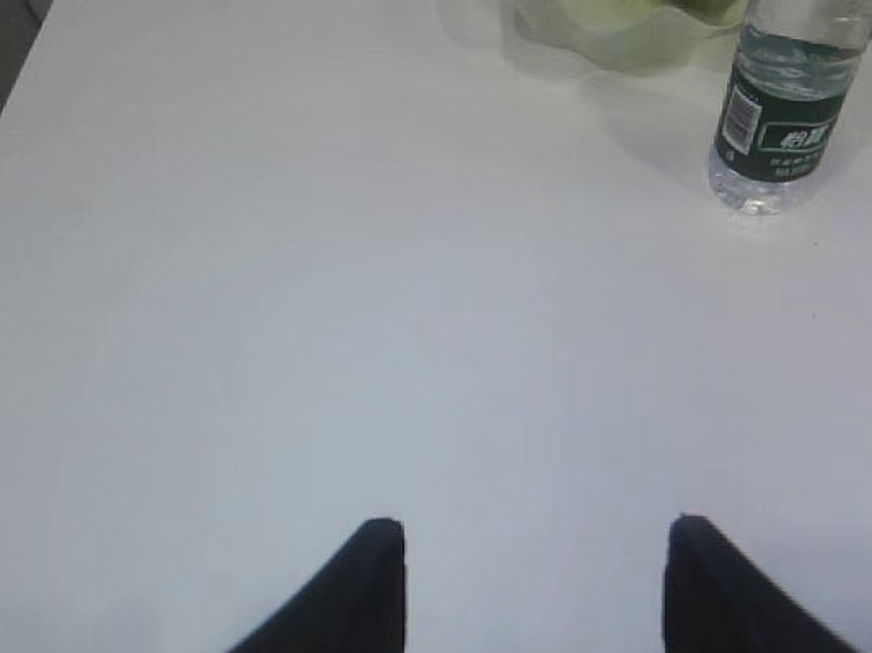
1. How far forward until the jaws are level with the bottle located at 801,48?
0.301 metres
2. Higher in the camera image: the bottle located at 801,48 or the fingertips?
The bottle located at 801,48
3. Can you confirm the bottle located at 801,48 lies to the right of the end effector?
Yes
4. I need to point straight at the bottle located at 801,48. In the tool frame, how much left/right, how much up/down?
Right by 0.126 metres and up by 0.075 metres
